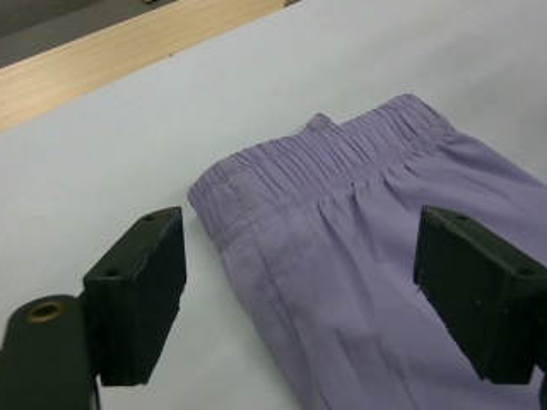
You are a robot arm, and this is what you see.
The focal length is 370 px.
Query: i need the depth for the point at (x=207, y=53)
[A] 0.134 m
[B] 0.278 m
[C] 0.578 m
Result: [B] 0.278 m
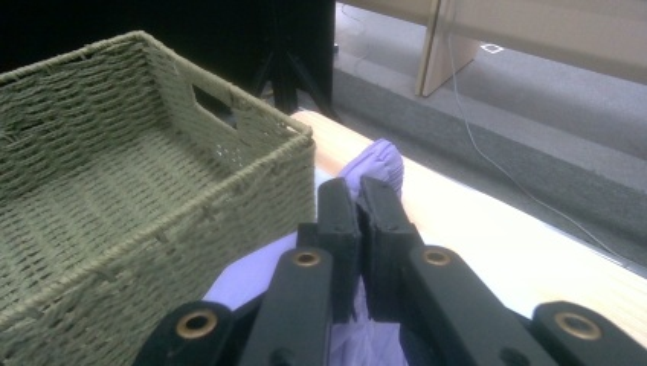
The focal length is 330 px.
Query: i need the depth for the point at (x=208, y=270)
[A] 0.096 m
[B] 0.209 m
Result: [B] 0.209 m
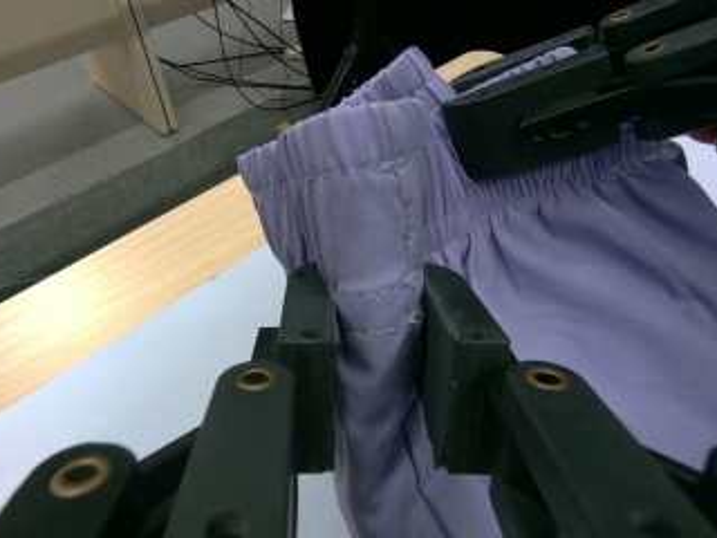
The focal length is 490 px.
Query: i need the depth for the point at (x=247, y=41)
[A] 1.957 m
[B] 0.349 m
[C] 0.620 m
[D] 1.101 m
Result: [A] 1.957 m
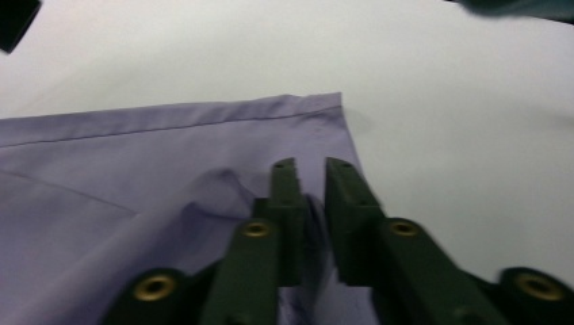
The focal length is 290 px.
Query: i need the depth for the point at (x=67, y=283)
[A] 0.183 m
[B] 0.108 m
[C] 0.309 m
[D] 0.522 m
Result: [B] 0.108 m
